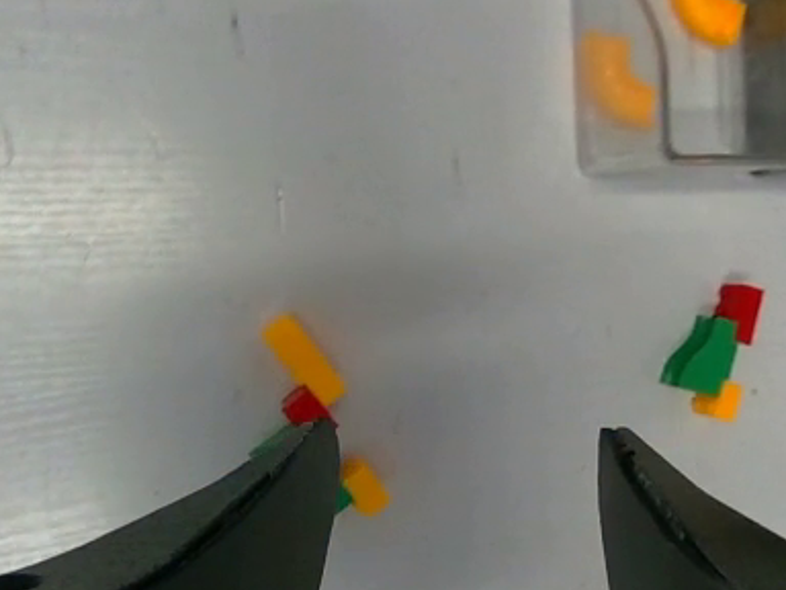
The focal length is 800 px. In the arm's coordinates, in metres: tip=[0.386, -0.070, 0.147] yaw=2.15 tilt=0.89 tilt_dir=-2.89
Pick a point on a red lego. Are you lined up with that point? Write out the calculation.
Red lego: at (737, 300)
Where the gripper would land, going straight down: (341, 378)
Offset right in the image ≈ 0.163 m
Offset up in the image ≈ 0.028 m
Image right, in the arm's axes = (cos(yaw), sin(yaw)) = (cos(2.15), sin(2.15)) = (-0.547, 0.837)
Image up, in the arm's axes = (-sin(yaw), cos(yaw)) = (-0.837, -0.547)
Move = offset right * image right + offset up * image up = 0.163 * (-0.547, 0.837) + 0.028 * (-0.837, -0.547) = (-0.113, 0.121) m
Target = tip + move = (0.386, -0.070) + (-0.113, 0.121) = (0.273, 0.051) m
Distance to move = sqrt((-0.113)^2 + 0.121^2) = 0.166 m
Lined up (within 0.02 m)? 0.166 >= 0.02, so no
